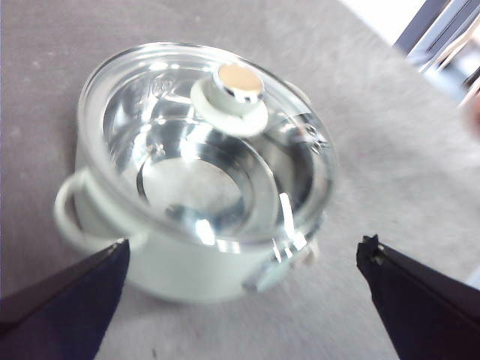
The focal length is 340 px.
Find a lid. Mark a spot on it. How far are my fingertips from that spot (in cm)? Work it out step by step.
Where the fingertips would meet: pixel (245, 249), depth ≈ 13.3 cm
Lid: pixel (202, 143), depth ≈ 42.8 cm
Ahead = object depth - fingertip depth = 42.8 - 13.3 = 29.5 cm
Right of the fingertips ≈ -5.4 cm
Down from the fingertips ≈ -7.3 cm
Straight-line distance = √(ahead² + right² + down²) = √(29.5² + (-5.4)² + (-7.3)²) = 30.9 cm
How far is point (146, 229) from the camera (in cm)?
24.6
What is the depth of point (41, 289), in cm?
7.6
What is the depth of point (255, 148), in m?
0.43
